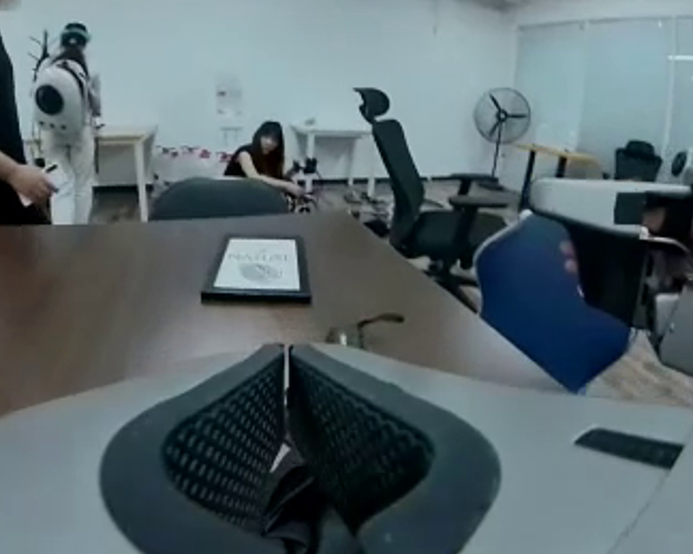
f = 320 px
How much distance separates the camera from the spot at pixel (x=155, y=13), in centimeters?
about 194 centimeters
Could you estimate how far the spot at pixel (x=227, y=125) is from the camera, in centimeters?
about 275 centimeters
Is the spot at pixel (x=112, y=236) farther from the camera than the spot at pixel (x=170, y=118), or is it the other way around?
the spot at pixel (x=170, y=118)
